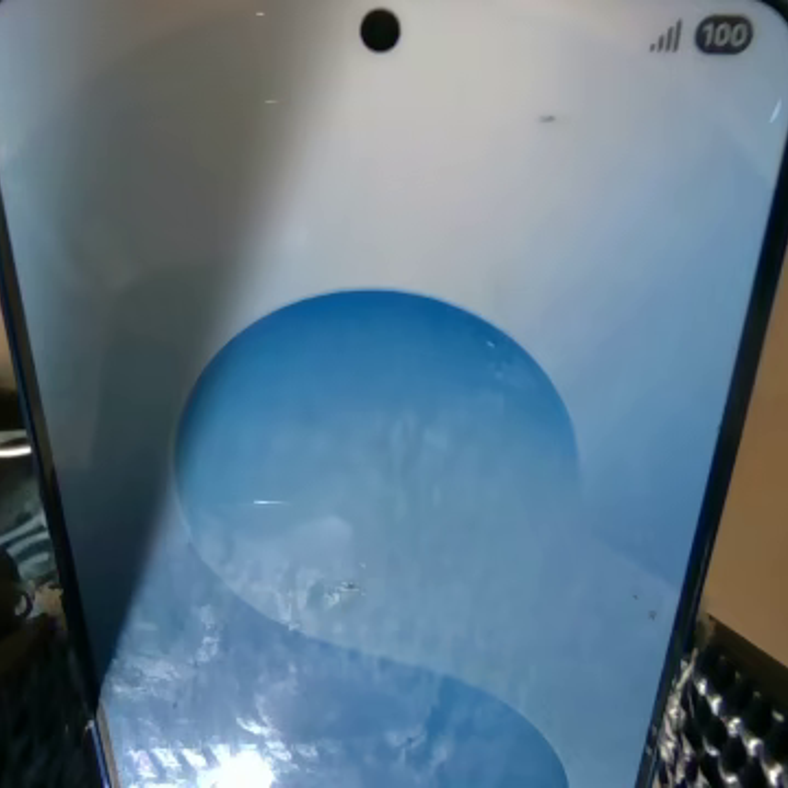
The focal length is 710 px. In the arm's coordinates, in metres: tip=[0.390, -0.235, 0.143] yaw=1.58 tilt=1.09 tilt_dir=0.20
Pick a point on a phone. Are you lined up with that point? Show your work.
Phone: pixel (388, 226)
Where the gripper would land if lowered straight down: (375, 646)
Offset right in the picture ~ 0.017 m
Offset up in the picture ~ 0.034 m
Picture right, in the arm's axes = (cos(yaw), sin(yaw)) = (cos(1.58), sin(1.58)) = (-0.009, 1.000)
Picture up, in the arm's axes = (-sin(yaw), cos(yaw)) = (-1.000, -0.009)
Move = offset right * picture right + offset up * picture up = 0.017 * (-0.009, 1.000) + 0.034 * (-1.000, -0.009) = (-0.034, 0.017) m
New position = tip + move = (0.390, -0.235) + (-0.034, 0.017) = (0.356, -0.218) m
Length of the move = sqrt((-0.034)**2 + 0.017**2) = 0.038 m
Lined up (within 0.02 m)? 0.038 >= 0.02, so no
